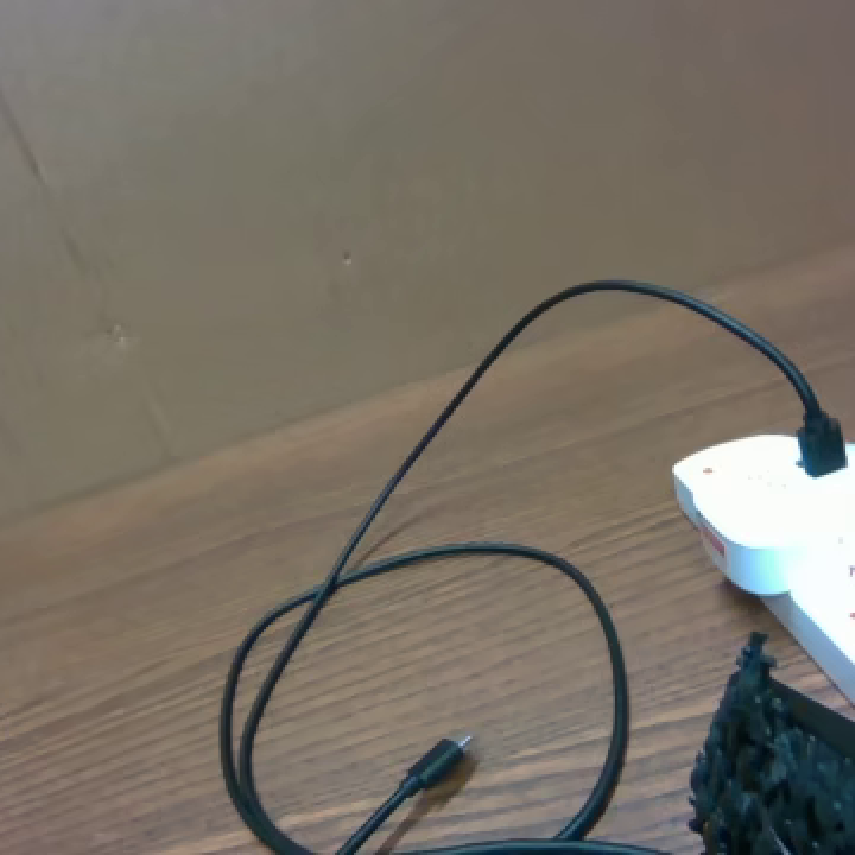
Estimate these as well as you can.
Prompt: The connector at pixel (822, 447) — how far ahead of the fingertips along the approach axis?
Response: around 7.4 inches

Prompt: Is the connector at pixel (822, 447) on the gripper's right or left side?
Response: right

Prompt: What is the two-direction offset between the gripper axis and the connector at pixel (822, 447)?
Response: 7.0 inches right / 2.2 inches down

